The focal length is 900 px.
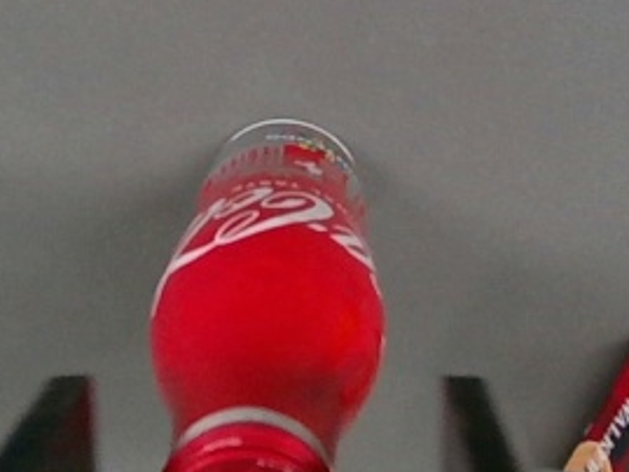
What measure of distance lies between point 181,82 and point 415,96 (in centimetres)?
7.8

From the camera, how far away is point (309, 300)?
0.622ft

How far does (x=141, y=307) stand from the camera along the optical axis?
1.051 ft

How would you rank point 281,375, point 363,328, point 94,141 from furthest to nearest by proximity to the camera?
point 94,141 → point 363,328 → point 281,375

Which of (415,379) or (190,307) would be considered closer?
(190,307)

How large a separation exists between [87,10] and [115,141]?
0.146 feet

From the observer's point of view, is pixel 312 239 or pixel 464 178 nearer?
pixel 312 239

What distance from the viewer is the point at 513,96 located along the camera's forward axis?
0.987 ft

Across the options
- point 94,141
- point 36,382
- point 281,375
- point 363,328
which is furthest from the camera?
point 36,382

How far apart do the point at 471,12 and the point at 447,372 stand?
0.13m

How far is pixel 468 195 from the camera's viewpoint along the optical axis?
0.31 meters

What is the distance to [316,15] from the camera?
0.29 metres

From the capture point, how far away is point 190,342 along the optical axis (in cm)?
18.7

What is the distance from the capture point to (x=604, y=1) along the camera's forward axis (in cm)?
29.1

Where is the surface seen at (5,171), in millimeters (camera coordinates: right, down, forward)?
(-104, -22, 303)

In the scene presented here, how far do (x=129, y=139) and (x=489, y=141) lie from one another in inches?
4.79

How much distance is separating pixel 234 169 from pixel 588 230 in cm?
13.3

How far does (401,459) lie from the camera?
0.34 m

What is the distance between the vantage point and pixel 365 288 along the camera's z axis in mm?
203

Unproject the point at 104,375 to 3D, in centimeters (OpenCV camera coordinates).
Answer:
(-7.4, 4.8, 32.8)

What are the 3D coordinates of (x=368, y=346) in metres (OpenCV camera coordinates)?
(0.011, 0.023, 0.196)

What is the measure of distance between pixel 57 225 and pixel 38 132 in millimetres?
33

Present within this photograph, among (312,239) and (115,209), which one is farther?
(115,209)
